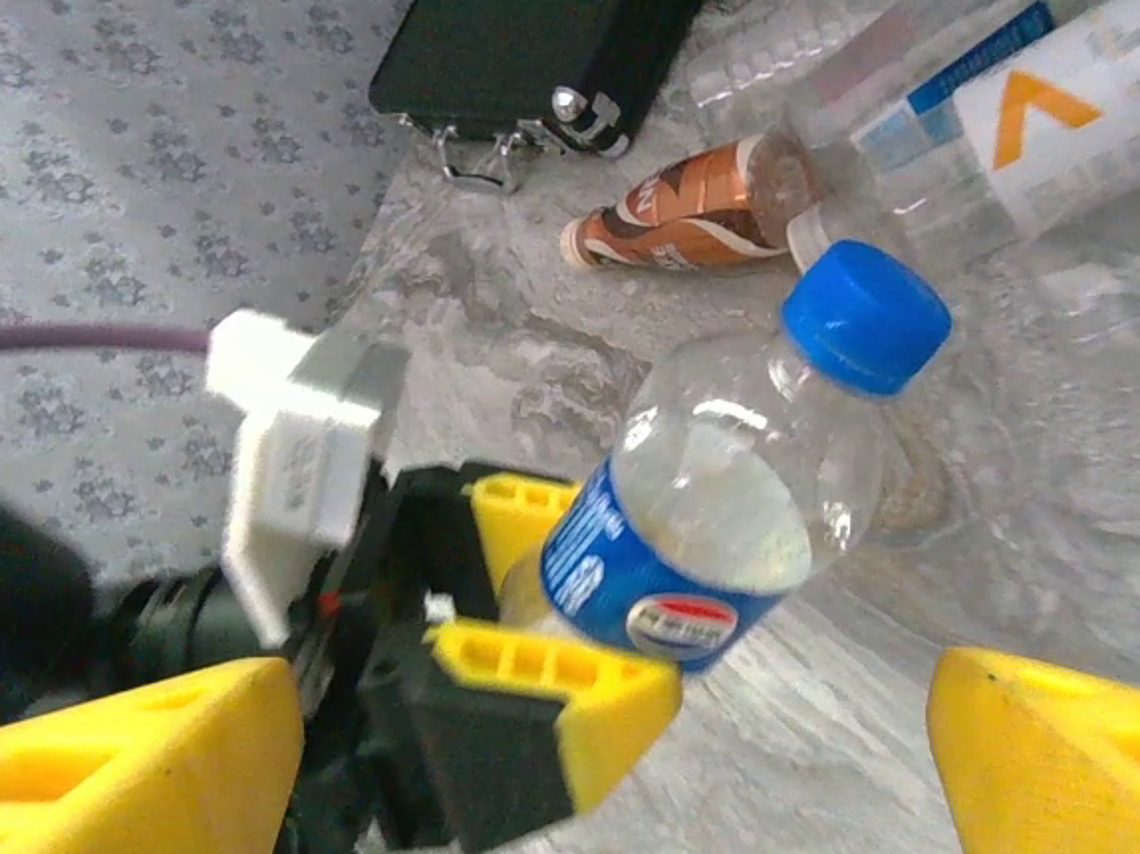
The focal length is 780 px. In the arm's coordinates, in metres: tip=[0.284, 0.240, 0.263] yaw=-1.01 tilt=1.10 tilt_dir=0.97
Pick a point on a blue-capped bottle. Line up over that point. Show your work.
Blue-capped bottle: pixel (733, 517)
Spot straight below the gripper: (1068, 772)
Gap right in the image ≈ -0.016 m
Gap up in the image ≈ 0.044 m
Image right, in the arm's axes = (cos(yaw), sin(yaw)) = (cos(-1.01), sin(-1.01)) = (0.532, -0.847)
Image up, in the arm's axes = (-sin(yaw), cos(yaw)) = (0.847, 0.532)
Move = gap right × image right + gap up × image up = -0.016 × (0.532, -0.847) + 0.044 × (0.847, 0.532) = (0.029, 0.037) m
New position = tip + move = (0.284, 0.240) + (0.029, 0.037) = (0.313, 0.277) m
Distance to move = √(0.029² + 0.037²) = 0.047 m
Lined up before the move (within 0.02 m)? 0.047 ≥ 0.02, so no
